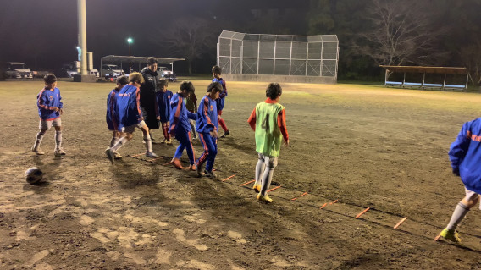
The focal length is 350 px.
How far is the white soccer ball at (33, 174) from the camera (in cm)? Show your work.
Edge pixels: (24, 175), (43, 175)
Actual span ≈ 25.5 cm
Span in the image = 43 - 24 = 19 px
Depth = focal length · actual span / span in the image = 350 · 25.5 / 19 = 469.7 cm
